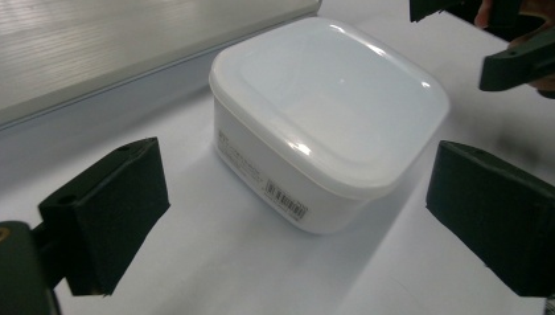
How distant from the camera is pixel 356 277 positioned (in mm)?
161

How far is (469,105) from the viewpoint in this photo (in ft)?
0.988

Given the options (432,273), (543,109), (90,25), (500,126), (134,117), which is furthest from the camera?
(543,109)

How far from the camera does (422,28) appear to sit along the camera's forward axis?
393mm

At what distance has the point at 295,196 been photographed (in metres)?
0.147

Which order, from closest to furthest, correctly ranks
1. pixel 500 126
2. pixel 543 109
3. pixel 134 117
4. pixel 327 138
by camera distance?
1. pixel 327 138
2. pixel 134 117
3. pixel 500 126
4. pixel 543 109

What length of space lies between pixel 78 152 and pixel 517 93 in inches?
17.78

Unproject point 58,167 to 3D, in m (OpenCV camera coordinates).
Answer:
(-0.125, 0.006, 0.162)

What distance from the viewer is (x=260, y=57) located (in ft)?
0.525

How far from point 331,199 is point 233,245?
6.1 centimetres

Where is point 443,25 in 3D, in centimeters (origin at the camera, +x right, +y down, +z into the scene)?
(24.3, -19.3, 41.7)

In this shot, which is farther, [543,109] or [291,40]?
[543,109]

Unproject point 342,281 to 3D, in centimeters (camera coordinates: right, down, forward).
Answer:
(3.6, 6.8, 15.8)

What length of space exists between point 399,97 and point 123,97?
0.606ft

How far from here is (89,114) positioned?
18.9 cm

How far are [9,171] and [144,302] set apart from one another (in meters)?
0.105

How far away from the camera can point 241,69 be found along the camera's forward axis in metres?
0.149

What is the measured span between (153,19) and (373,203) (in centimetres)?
23.0

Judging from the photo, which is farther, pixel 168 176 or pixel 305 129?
pixel 168 176

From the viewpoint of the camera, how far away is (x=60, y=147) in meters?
0.170

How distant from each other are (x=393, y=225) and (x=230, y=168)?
11.3 centimetres

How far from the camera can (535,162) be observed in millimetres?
268
